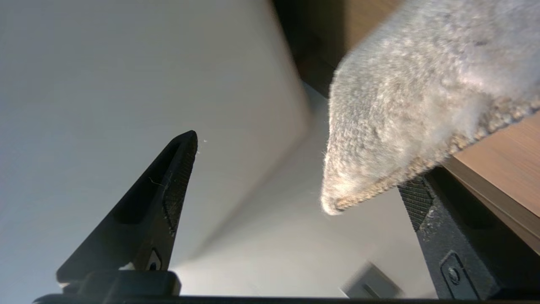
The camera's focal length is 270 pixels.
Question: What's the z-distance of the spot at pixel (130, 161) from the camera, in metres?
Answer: Close to 0.331 metres.

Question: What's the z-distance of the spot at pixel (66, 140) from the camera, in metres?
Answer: Close to 0.254 metres.

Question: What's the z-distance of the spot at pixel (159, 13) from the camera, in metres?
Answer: Close to 0.229 metres.

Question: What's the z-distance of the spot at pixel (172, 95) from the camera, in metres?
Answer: Close to 0.305 metres.

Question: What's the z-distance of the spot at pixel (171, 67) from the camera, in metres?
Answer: Close to 0.277 metres.

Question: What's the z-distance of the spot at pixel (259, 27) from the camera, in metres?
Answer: Close to 0.324 metres.

